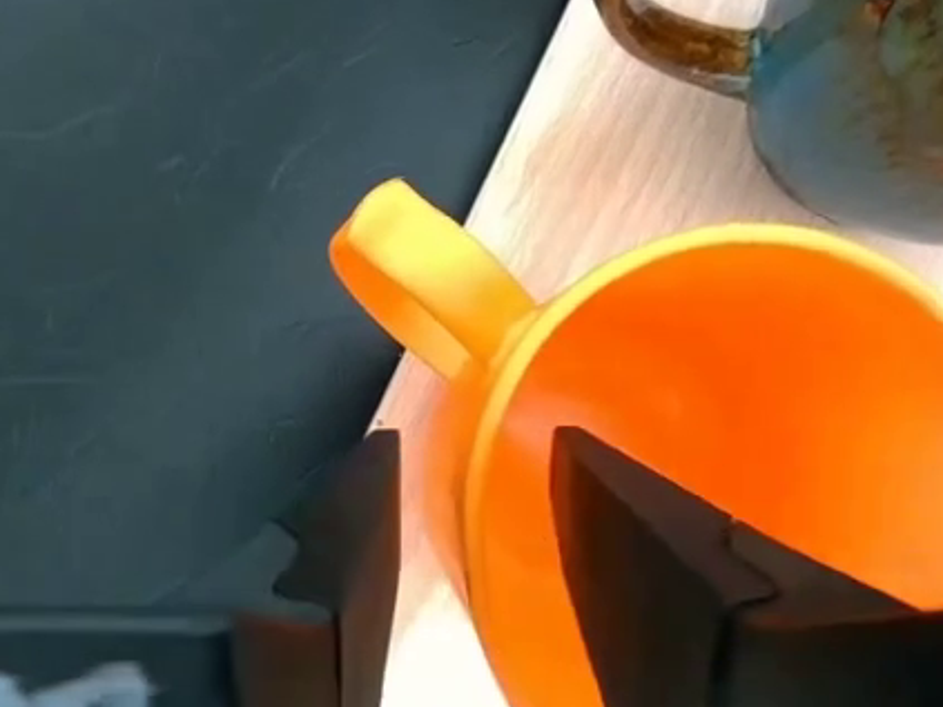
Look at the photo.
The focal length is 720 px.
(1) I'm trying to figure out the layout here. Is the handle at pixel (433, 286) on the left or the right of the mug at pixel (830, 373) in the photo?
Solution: left
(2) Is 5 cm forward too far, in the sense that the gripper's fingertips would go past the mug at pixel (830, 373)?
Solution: yes
